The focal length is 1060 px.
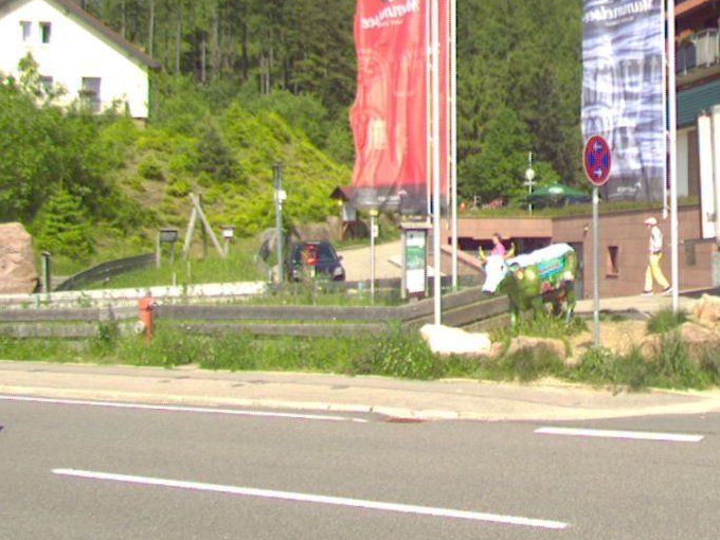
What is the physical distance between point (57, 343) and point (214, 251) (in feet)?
71.7

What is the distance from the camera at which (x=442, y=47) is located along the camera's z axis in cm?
1788

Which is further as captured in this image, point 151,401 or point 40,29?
point 40,29

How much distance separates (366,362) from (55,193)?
79.5 feet

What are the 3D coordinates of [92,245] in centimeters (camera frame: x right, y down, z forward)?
(-886, -87, 3741)

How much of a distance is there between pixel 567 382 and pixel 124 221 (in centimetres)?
3049

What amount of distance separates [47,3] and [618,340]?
47.6m

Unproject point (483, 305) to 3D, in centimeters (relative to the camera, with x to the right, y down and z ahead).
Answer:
(185, 51, 1553)

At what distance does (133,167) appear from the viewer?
47413 mm

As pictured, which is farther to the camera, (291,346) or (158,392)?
(291,346)

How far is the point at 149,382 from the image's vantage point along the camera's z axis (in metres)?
14.2

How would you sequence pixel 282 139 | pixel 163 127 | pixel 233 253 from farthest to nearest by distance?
pixel 282 139 → pixel 163 127 → pixel 233 253

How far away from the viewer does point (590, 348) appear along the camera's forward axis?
13797mm

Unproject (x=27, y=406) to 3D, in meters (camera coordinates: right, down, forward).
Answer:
(-3.76, 1.50, 12.92)

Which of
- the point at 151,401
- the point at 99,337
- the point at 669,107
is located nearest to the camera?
the point at 151,401

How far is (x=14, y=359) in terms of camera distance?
17.2m

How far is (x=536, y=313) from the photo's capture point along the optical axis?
47.8 feet

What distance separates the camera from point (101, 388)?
544 inches

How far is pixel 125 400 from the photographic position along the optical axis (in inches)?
516

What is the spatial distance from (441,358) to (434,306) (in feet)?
4.46

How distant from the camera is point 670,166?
14.4m

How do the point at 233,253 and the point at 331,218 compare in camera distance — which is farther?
the point at 331,218

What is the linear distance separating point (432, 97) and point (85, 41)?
148ft
